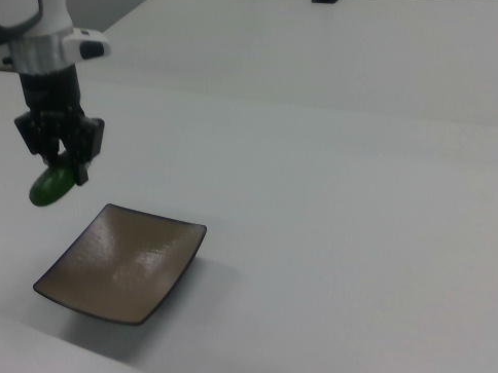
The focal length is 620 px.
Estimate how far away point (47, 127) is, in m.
0.87
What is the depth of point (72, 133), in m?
0.86
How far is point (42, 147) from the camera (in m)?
0.89
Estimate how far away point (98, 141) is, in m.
0.86
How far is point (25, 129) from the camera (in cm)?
89.0
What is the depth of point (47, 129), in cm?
86.9
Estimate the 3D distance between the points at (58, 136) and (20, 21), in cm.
20.2
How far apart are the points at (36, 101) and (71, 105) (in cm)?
4.6
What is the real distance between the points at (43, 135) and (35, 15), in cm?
19.7
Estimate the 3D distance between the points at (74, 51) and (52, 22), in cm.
4.8
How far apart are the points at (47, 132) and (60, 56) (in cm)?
12.5
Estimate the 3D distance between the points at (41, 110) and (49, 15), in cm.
12.8
